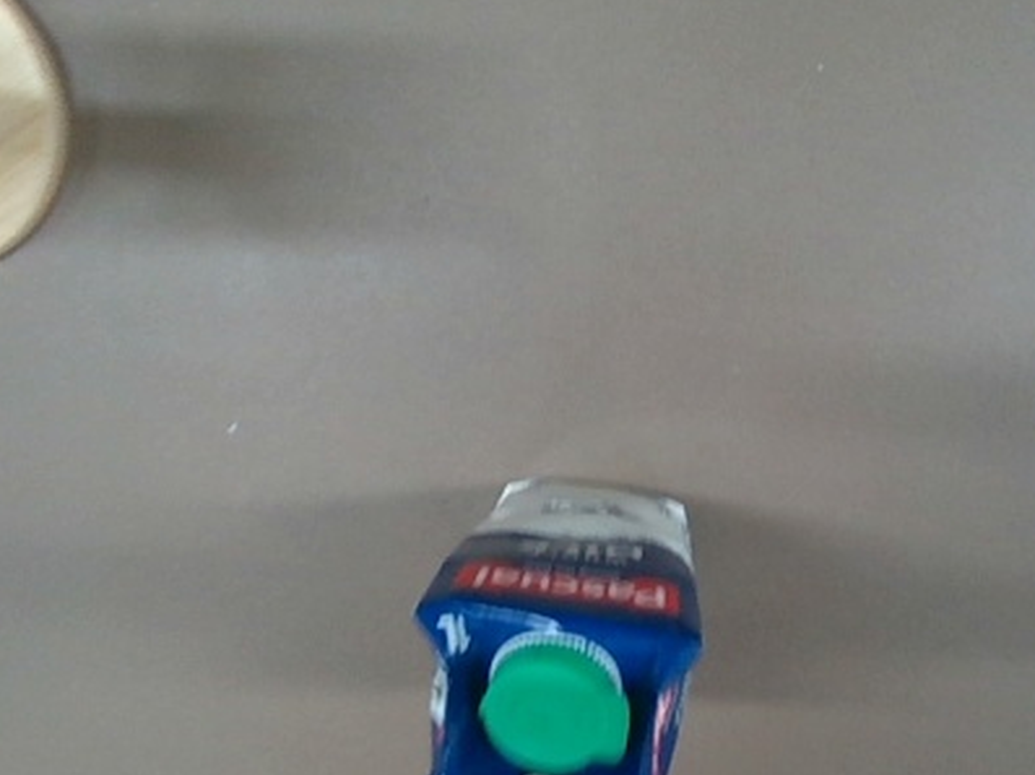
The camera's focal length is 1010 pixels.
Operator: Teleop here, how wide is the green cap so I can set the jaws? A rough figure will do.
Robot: 3 centimetres
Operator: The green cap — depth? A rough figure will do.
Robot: 23 centimetres
